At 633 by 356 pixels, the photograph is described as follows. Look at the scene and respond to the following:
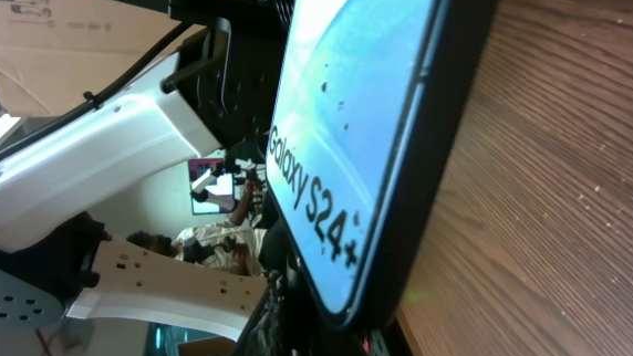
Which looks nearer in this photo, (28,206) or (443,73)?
(443,73)

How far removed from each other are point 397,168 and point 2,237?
1.007ft

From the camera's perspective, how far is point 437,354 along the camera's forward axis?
36.1 centimetres

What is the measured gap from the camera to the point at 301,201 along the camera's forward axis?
0.240 ft

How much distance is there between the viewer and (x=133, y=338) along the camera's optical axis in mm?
4217

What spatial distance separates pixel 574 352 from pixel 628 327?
40mm

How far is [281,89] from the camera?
9.8 cm

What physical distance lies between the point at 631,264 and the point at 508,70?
145 millimetres

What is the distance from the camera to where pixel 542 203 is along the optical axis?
0.775ft

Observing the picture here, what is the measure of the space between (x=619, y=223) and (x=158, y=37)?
834 millimetres

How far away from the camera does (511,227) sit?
0.262 meters

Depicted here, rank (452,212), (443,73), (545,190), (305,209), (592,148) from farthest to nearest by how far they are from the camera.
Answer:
(452,212)
(545,190)
(592,148)
(305,209)
(443,73)

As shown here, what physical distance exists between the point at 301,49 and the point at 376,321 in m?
0.061

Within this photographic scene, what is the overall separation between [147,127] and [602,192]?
0.263 m

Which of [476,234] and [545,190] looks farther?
[476,234]

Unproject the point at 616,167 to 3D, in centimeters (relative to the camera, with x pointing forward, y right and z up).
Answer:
(19.1, 15.9, 0.6)

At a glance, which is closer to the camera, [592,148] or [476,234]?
[592,148]

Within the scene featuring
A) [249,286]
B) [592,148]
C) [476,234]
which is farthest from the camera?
[249,286]

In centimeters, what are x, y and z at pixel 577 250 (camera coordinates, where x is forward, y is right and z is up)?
(21.4, 15.4, -4.3)

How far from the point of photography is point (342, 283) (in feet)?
0.176

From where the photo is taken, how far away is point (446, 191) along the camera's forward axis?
33.9cm

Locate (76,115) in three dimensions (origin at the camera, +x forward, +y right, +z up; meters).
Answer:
(0.229, -0.157, 0.041)

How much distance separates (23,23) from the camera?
728 mm
